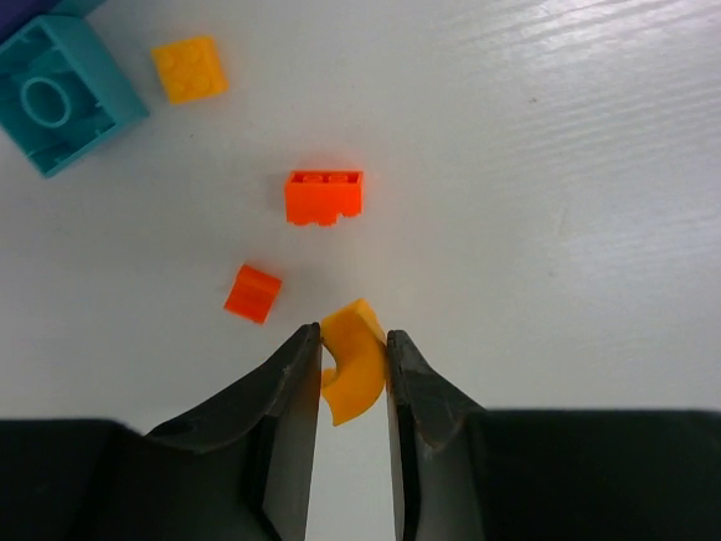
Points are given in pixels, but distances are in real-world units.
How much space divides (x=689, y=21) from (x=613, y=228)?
6.5cm

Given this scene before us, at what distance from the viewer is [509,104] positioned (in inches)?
6.02

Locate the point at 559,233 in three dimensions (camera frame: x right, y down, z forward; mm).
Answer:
(70, -13, 170)

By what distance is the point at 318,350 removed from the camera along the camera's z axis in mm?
141

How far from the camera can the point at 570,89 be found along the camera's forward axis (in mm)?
150

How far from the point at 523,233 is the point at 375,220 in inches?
2.07

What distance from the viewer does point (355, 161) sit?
164 millimetres

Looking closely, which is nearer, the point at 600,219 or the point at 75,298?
the point at 600,219

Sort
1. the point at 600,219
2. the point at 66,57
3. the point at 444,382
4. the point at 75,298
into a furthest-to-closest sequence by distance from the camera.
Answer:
1. the point at 75,298
2. the point at 600,219
3. the point at 66,57
4. the point at 444,382

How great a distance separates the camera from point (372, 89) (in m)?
0.154

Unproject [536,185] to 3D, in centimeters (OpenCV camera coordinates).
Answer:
(6.0, -2.9, 16.3)

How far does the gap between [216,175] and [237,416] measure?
0.360 feet

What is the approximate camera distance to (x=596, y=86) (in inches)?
5.85

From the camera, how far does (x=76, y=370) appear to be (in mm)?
212

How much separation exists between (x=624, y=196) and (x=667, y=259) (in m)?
0.031

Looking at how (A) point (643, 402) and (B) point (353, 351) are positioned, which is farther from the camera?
(A) point (643, 402)

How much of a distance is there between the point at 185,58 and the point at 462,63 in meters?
0.083

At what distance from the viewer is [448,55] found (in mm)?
148

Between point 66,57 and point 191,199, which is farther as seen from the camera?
point 191,199

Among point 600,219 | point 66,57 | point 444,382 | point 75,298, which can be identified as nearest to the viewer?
point 444,382

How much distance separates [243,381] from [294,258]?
8.6 centimetres

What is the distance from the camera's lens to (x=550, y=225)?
0.554 ft

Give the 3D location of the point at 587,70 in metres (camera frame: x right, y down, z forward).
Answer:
(0.069, -0.061, 0.147)
